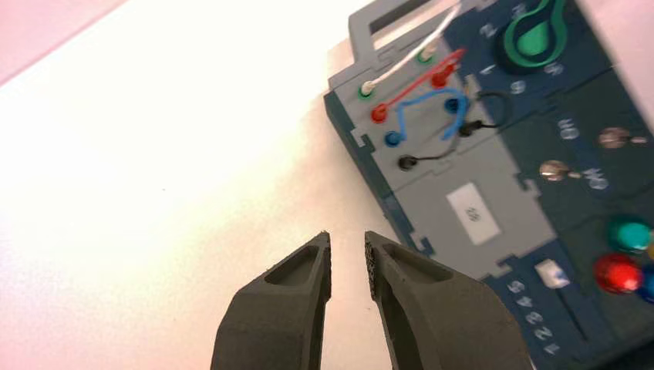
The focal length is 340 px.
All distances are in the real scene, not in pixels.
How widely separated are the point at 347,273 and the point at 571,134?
24.8cm

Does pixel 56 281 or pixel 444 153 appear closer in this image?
pixel 444 153

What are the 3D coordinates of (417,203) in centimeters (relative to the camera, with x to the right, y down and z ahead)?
(7.8, 1.4, 28.5)

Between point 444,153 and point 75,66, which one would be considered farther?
point 75,66

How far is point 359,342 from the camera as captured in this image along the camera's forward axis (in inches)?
14.61

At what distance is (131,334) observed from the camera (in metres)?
0.383

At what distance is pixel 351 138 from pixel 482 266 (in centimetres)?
15.5

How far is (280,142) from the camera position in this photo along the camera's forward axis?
0.376 metres

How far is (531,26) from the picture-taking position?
0.259m

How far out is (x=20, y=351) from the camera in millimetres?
388

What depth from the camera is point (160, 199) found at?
382 mm

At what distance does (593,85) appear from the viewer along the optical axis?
275 millimetres

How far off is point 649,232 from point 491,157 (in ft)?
0.442

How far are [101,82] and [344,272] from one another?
35.6 centimetres

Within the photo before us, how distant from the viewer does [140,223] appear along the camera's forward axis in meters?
0.383

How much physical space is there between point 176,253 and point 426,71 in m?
0.326

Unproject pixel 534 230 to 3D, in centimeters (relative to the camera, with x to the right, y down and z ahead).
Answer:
(17.4, 3.7, 27.8)

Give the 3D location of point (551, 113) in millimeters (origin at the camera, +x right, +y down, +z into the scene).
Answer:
(188, -61, 277)

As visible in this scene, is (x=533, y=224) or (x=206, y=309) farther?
(x=206, y=309)

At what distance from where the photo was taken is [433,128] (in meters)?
0.283

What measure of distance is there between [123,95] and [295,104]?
20.1cm
